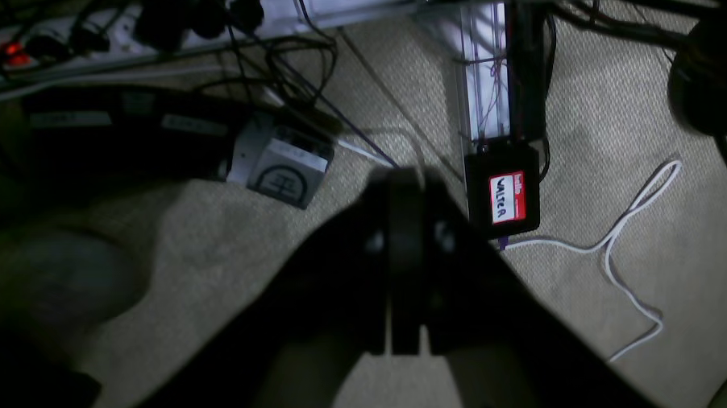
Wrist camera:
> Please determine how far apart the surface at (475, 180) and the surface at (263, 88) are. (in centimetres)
31.3 centimetres
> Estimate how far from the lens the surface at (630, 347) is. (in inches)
34.8 inches
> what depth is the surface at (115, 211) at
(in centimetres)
63.6 centimetres
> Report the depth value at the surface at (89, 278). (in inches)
24.9 inches
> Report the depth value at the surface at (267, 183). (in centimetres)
61.1 centimetres
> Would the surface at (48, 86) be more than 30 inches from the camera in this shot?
nope
